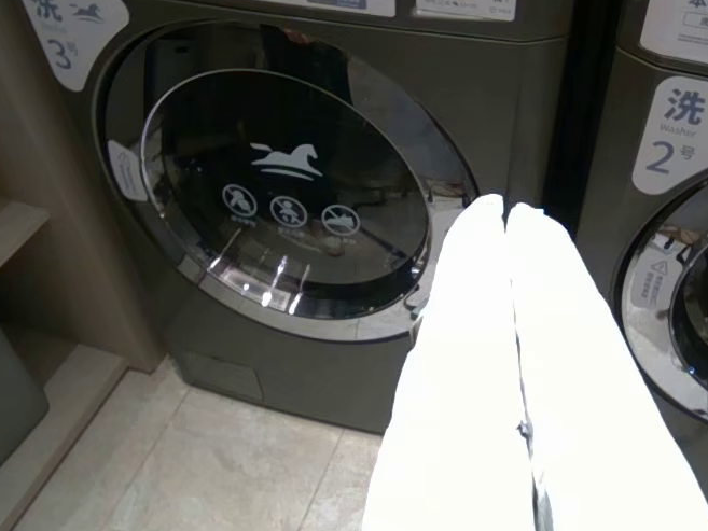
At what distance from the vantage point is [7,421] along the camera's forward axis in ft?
4.406

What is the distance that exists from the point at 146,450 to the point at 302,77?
34.35 inches

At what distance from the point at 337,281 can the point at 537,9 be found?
528 millimetres

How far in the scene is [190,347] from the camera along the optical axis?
1360mm

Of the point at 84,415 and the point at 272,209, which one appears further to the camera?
the point at 84,415

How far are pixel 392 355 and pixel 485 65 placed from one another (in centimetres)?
55.3

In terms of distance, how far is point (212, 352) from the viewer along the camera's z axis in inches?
52.79

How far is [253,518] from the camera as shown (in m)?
1.283

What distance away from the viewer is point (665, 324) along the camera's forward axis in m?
0.884

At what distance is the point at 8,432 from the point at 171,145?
70.1 centimetres

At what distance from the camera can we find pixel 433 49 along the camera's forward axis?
0.736 m

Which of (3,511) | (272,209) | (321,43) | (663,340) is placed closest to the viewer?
(321,43)

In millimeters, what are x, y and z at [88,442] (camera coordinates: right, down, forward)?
(-503, 340, 1423)

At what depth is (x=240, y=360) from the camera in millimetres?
1323

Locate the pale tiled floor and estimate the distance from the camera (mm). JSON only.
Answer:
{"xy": [202, 513], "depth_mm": 1301}

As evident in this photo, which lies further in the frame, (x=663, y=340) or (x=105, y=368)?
(x=105, y=368)

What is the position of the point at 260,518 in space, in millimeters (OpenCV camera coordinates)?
(-164, 450, 1281)

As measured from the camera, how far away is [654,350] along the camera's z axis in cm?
91.9
